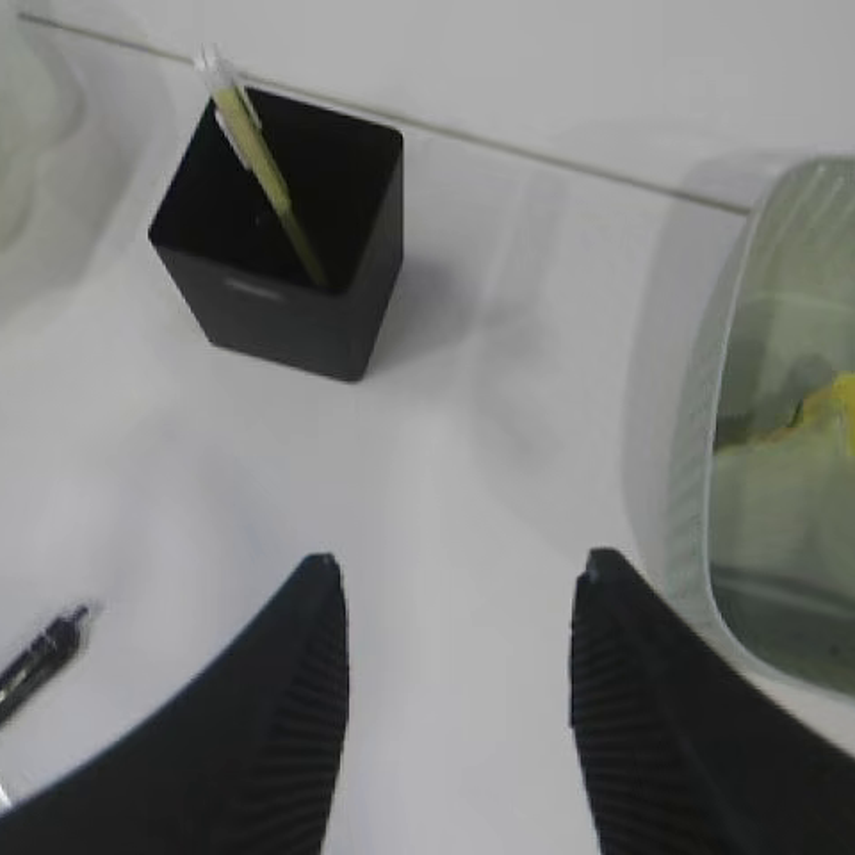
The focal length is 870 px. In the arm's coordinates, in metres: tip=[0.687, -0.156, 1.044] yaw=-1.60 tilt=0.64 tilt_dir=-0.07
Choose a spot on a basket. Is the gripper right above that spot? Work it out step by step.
Basket: at (850, 275)
Where the gripper would land: (425, 582)
Offset right in the image ≈ 0.196 m
Offset up in the image ≈ 0.138 m
Image right, in the arm's axes = (cos(yaw), sin(yaw)) = (cos(-1.60), sin(-1.60)) = (-0.029, -1.000)
Image up, in the arm's axes = (-sin(yaw), cos(yaw)) = (1.000, -0.029)
Move = offset right × image right + offset up × image up = 0.196 × (-0.029, -1.000) + 0.138 × (1.000, -0.029) = (0.132, -0.200) m
New position = tip + move = (0.687, -0.156) + (0.132, -0.200) = (0.819, -0.356) m
Length of the move = √(0.132² + (-0.200)²) = 0.240 m
Lined up (within 0.02 m)? 0.240 ≥ 0.02, so no
